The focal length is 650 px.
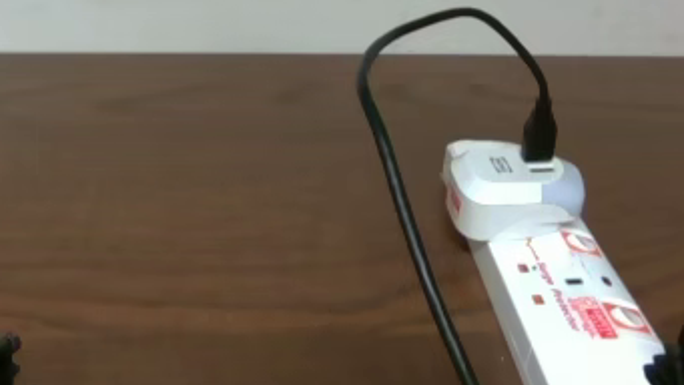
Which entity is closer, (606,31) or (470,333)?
(470,333)

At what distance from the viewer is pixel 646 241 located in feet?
1.317

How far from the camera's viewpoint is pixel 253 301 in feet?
1.111

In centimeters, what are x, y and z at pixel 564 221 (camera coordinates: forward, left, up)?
(36.0, -12.1, -1.5)

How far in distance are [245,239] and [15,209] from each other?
14.6 centimetres

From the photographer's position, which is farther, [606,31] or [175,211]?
[606,31]

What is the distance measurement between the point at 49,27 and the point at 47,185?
0.769ft

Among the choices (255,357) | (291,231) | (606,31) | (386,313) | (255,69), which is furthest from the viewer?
(606,31)

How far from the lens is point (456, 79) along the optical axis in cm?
56.7

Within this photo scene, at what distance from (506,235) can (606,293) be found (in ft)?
0.186

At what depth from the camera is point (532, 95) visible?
0.553 metres

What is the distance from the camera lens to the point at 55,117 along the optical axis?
0.489 m

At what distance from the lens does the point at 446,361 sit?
1.026 ft

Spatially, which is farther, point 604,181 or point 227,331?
point 604,181

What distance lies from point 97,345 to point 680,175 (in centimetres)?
39.8

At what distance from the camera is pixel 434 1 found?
1.960 feet

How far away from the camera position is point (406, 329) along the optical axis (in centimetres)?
32.7

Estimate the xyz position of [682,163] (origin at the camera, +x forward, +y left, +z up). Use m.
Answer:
(0.478, -0.248, 0.022)

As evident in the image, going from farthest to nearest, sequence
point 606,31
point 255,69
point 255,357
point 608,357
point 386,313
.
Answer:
1. point 606,31
2. point 255,69
3. point 386,313
4. point 255,357
5. point 608,357

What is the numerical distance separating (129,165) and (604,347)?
309mm

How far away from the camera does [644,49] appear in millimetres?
643

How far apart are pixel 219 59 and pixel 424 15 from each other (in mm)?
195

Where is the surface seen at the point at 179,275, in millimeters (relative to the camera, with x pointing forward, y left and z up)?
(352, 88, -44)
